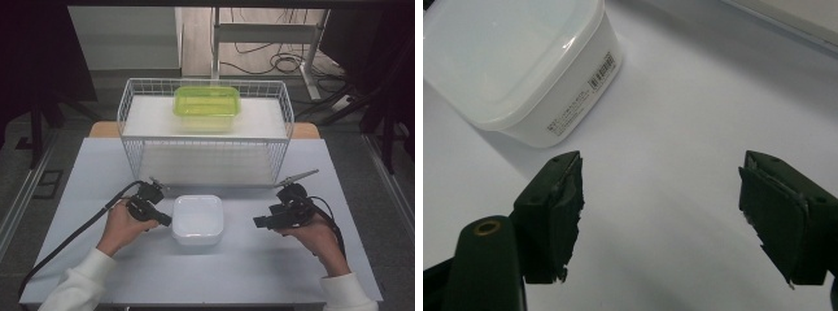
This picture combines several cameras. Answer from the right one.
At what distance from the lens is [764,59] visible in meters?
0.191

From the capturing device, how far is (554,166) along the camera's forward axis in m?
0.091

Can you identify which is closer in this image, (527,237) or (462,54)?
(527,237)

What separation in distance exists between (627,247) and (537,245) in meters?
0.121

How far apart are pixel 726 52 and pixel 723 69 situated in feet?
0.045

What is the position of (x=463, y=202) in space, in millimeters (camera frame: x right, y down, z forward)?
(-134, 38, 229)

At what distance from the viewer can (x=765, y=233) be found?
0.276 ft

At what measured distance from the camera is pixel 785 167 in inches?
3.29

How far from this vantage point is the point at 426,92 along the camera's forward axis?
275 millimetres

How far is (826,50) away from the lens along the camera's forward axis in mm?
180

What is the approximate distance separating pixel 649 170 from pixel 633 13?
13.5 centimetres

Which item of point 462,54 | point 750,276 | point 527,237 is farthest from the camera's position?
point 462,54

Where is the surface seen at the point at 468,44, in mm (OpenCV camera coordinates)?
(-104, -72, 183)

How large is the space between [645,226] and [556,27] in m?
0.134

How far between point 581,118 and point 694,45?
101 millimetres

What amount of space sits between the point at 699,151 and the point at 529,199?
5.42 inches

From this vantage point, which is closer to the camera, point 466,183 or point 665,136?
point 665,136

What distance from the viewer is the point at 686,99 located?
20.1 cm

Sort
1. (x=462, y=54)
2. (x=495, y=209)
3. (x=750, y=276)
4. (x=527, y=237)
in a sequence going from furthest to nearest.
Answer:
1. (x=495, y=209)
2. (x=462, y=54)
3. (x=750, y=276)
4. (x=527, y=237)

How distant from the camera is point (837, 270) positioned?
6.5cm

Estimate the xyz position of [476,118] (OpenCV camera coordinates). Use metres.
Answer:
(-0.088, -0.021, 0.163)

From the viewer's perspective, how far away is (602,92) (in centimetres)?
21.3
